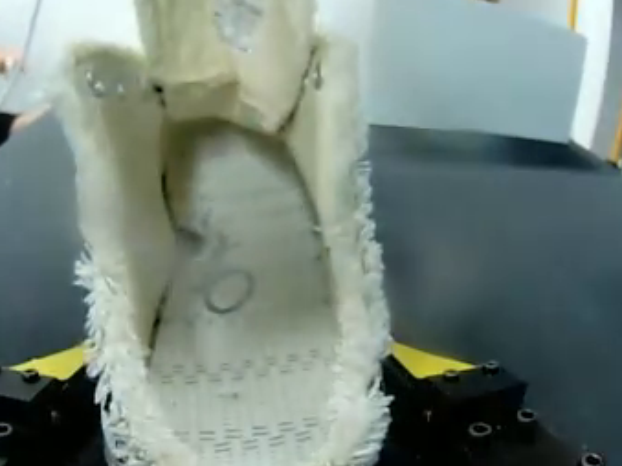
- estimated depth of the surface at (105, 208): 0.09 m.
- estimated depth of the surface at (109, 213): 0.09 m.
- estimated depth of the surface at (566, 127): 0.41 m.
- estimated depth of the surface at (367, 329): 0.09 m.
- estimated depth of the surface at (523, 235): 0.22 m.
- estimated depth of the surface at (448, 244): 0.20 m.
